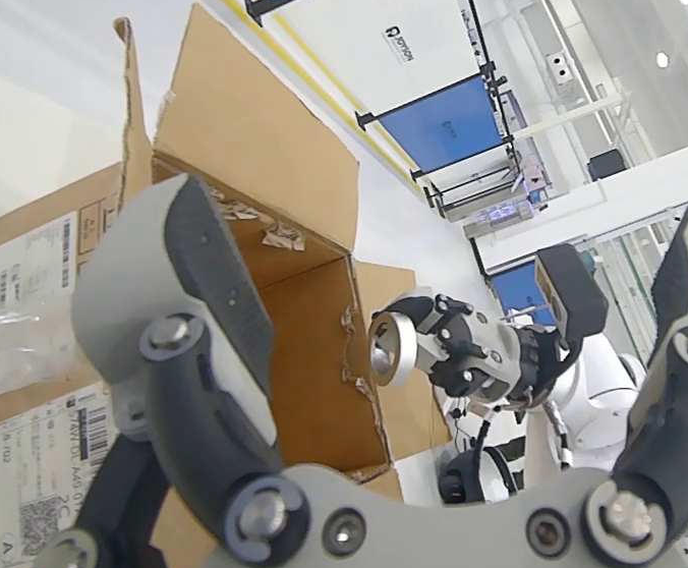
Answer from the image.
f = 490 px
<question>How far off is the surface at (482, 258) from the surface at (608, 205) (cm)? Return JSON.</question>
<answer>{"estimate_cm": 166.5}</answer>
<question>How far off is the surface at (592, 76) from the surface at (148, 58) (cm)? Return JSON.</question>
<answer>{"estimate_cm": 648.7}</answer>
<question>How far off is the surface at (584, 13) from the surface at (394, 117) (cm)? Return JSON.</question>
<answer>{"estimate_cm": 472.6}</answer>
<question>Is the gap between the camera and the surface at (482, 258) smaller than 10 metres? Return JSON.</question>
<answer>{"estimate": true}</answer>
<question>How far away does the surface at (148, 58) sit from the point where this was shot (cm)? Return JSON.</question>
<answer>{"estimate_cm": 165.7}</answer>
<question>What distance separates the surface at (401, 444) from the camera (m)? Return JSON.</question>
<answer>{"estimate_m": 0.568}</answer>
